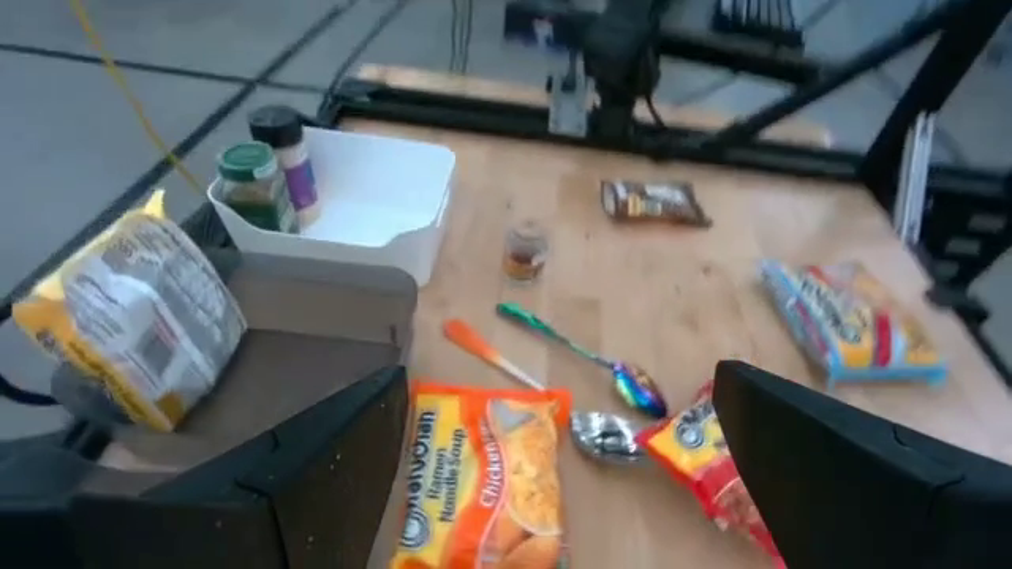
**Question:** If a robot that mixes up left and right were told to grab the one on the left in this view, which of the green lid or the red Maruchan ramen pack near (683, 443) would it grab?
**Answer:** The red Maruchan ramen pack.

**Question:** Is it true or false that the green lid lies on the side of the red Maruchan ramen pack opposite the left?
**Answer:** False.

**Question:** If the image is read out row by row starting from the top, is the red Maruchan ramen pack reached before the green lid?
**Answer:** No.

